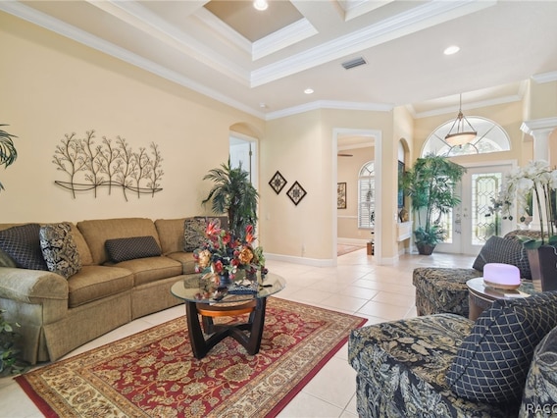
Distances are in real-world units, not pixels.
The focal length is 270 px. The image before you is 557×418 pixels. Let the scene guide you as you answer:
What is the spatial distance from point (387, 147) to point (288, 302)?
12.5 ft

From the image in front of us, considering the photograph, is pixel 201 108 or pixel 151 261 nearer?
pixel 151 261

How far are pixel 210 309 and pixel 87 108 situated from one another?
287 cm

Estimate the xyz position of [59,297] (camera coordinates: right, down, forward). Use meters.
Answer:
(-1.67, 0.68, 2.14)

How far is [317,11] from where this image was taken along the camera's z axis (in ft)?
9.62

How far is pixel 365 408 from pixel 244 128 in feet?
17.9

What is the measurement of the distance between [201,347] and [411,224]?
605cm

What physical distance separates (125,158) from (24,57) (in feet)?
4.27

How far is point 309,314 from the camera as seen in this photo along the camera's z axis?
9.74 feet

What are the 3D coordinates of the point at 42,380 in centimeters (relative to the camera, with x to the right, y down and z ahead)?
(-160, 117, 192)

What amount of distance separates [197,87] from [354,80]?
2561 millimetres

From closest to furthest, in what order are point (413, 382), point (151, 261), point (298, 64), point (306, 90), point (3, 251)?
point (413, 382) < point (3, 251) < point (151, 261) < point (298, 64) < point (306, 90)

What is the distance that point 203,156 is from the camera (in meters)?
4.68

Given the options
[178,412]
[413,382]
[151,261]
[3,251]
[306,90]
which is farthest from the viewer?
[306,90]

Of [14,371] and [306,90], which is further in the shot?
[306,90]

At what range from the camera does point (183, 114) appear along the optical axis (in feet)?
14.3

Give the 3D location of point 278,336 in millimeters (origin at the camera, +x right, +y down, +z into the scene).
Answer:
(1, 1161, 2475)

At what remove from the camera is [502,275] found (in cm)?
176

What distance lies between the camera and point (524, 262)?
2387mm

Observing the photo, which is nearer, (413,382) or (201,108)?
(413,382)

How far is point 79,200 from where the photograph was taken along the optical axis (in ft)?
10.7

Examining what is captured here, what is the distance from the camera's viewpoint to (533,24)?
283cm

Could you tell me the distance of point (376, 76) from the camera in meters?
4.07
